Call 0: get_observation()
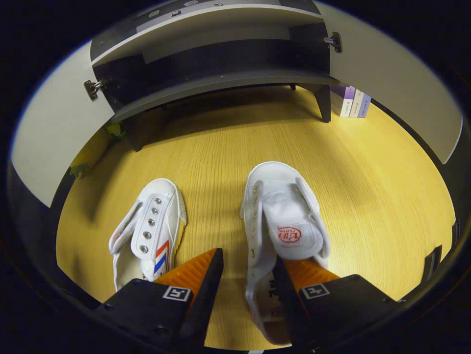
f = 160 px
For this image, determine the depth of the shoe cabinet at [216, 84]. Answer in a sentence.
The camera is separated from the shoe cabinet at [216, 84] by 21.6 centimeters.
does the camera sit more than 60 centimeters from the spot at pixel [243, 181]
Nope
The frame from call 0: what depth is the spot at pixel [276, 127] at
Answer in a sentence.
The camera sees the spot at pixel [276, 127] at a depth of 31.0 centimeters.
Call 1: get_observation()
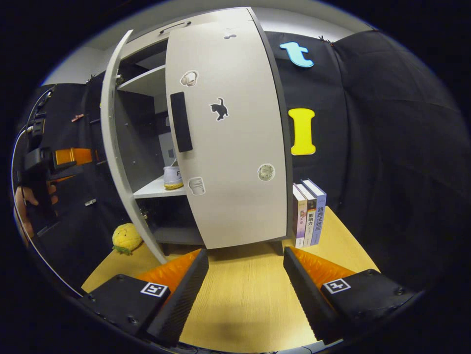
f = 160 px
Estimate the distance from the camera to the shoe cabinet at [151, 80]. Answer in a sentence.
The shoe cabinet at [151, 80] sits 41.0 centimeters from the camera.
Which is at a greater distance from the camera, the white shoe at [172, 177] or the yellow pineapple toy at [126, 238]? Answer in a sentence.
Of the white shoe at [172, 177] and the yellow pineapple toy at [126, 238], the more distant from the viewpoint is the yellow pineapple toy.
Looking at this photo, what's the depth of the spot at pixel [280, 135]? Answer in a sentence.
The estimated depth of the spot at pixel [280, 135] from the camera is 35.0 centimeters.
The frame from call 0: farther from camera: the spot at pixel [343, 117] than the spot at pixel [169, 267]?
Yep
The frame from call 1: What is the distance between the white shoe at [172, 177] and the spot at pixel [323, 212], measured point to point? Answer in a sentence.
The segment joining the white shoe at [172, 177] and the spot at pixel [323, 212] has a length of 50.7 centimeters.
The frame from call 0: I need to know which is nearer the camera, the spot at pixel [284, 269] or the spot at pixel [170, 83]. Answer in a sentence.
The spot at pixel [284, 269] and the spot at pixel [170, 83] differ in depth, and the closer of them is the spot at pixel [284, 269].
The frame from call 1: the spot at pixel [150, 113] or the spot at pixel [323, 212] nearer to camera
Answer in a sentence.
The spot at pixel [150, 113] and the spot at pixel [323, 212] differ in depth, and the closer of them is the spot at pixel [323, 212].
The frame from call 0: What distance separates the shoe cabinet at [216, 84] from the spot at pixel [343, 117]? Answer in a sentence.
The Euclidean distance from the shoe cabinet at [216, 84] to the spot at pixel [343, 117] measures 32.5 centimeters.
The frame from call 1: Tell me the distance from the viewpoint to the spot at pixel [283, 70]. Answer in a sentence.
The spot at pixel [283, 70] appears at a camera distance of 67.1 centimeters.
